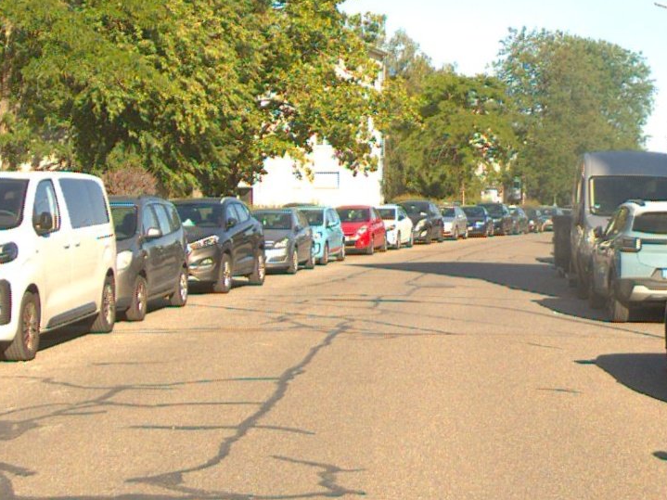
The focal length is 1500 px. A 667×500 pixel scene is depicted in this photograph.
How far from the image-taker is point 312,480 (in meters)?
8.31

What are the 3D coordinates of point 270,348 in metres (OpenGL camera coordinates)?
(-0.65, -0.97, -15.70)

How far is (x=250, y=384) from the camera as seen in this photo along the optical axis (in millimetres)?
12569

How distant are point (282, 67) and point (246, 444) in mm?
55348

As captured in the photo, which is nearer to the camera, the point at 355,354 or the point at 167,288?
the point at 355,354

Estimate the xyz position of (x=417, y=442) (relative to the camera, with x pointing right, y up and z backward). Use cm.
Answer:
(54, -116, -957)

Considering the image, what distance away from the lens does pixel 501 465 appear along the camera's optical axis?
28.9 feet

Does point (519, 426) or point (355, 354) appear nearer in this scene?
point (519, 426)

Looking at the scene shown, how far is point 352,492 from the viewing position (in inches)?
309

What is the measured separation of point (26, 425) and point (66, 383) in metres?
2.52

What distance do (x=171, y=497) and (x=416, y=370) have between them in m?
6.10

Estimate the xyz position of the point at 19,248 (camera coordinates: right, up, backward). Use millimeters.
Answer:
(-3113, 22, -15011)

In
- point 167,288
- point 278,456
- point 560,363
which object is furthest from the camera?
point 167,288

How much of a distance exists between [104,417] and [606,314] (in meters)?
11.3

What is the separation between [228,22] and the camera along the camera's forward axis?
5829 cm

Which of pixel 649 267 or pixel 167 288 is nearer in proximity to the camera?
pixel 649 267

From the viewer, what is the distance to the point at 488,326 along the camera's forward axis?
18584 millimetres

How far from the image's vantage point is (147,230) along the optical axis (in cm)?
2083

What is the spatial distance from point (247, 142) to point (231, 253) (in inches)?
1582

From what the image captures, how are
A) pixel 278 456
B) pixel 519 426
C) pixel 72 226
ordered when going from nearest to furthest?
pixel 278 456, pixel 519 426, pixel 72 226

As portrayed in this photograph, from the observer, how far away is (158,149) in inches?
2186

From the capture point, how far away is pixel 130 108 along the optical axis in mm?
56112

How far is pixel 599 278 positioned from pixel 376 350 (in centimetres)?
741
